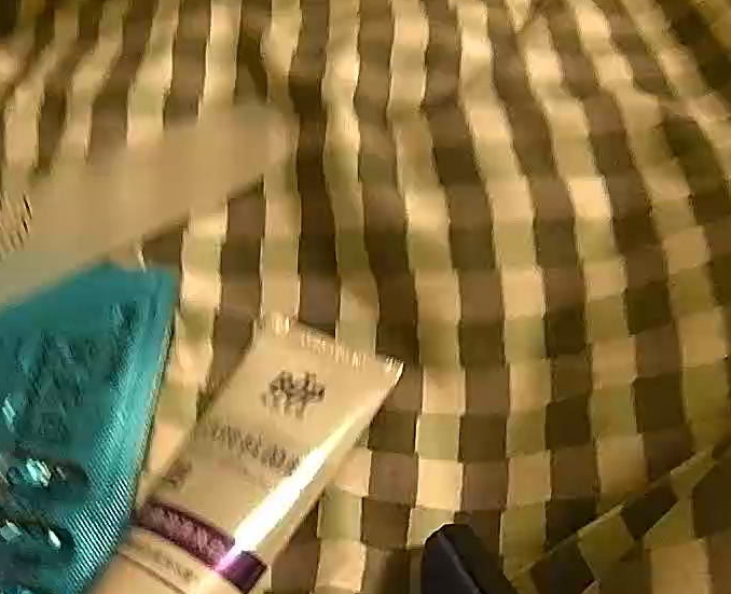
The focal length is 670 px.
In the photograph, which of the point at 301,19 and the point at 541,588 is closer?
the point at 541,588

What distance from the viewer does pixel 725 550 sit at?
0.091m

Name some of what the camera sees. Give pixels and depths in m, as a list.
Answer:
- white tube (214, 548): 0.110 m
- comb (85, 211): 0.150 m
- blister pack (22, 428): 0.122 m

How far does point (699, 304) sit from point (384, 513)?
0.074 meters

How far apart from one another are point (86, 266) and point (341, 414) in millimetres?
68

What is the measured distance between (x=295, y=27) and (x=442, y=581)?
0.145 m

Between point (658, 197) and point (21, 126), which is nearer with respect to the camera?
point (658, 197)

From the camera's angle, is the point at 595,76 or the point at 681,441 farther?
the point at 595,76

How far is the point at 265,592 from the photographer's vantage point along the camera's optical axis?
0.117 m

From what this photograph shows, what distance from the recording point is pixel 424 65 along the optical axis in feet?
0.544

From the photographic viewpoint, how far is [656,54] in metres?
0.155

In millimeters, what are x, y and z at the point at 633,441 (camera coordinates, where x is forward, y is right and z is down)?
(114, 50, 25)

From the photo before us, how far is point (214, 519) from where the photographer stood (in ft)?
0.373

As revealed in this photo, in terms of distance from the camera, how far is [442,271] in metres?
0.141

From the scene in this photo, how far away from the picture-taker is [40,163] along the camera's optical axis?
0.508 ft

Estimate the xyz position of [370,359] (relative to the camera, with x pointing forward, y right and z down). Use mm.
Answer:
(138, 1, 13)

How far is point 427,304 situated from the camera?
14.0cm

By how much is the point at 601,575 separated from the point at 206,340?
9.4 cm
